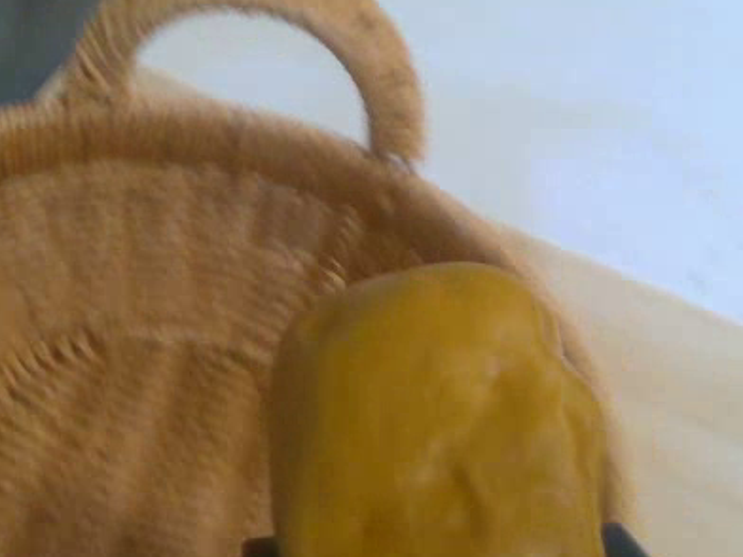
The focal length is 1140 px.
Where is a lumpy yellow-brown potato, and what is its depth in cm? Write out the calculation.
Location: (442, 497)
Endpoints: (275, 522), (604, 512)
Span in pixels = sqrt((604 - 275)^2 + (522 - 512)^2) = 329 px
Real span ≈ 4.6 cm
Depth = focal length * real span / span in pixels = 1140 * 4.6 / 329 = 15.9 cm
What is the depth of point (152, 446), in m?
0.370
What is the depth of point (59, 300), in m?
0.379
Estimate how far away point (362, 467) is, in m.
0.158
